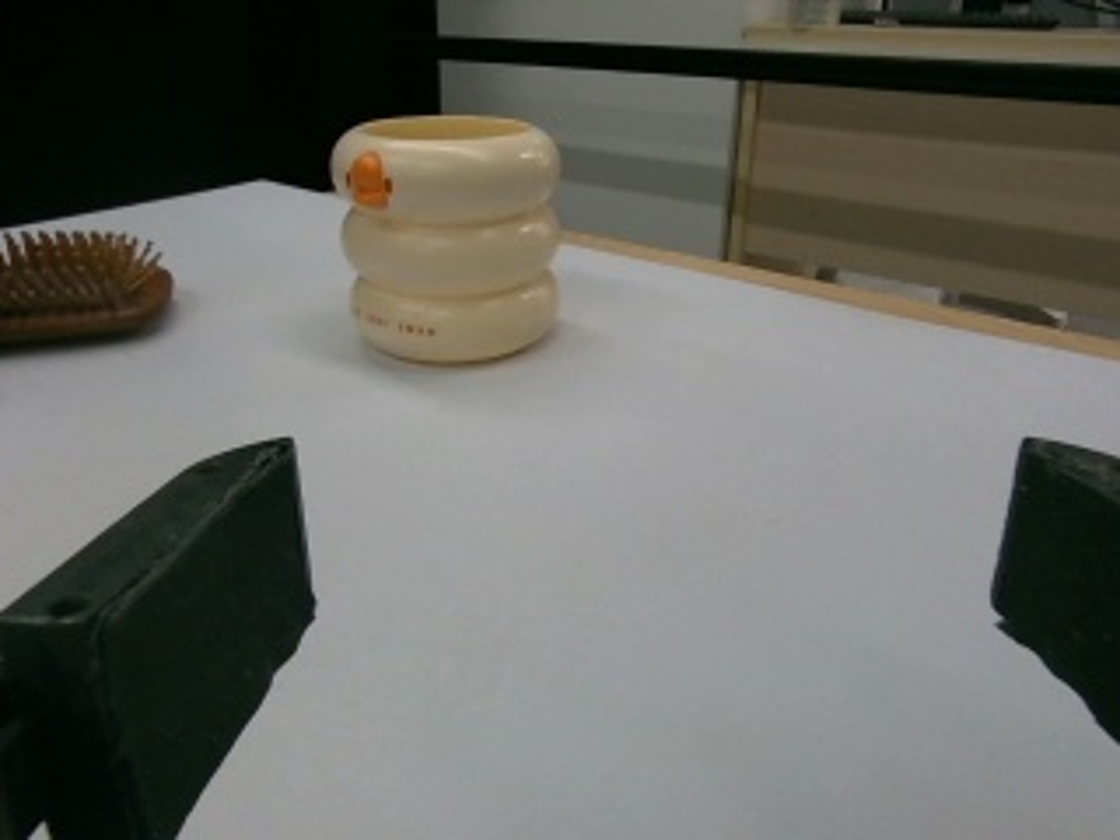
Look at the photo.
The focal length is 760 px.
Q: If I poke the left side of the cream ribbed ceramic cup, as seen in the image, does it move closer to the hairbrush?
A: No
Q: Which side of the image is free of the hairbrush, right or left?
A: Right
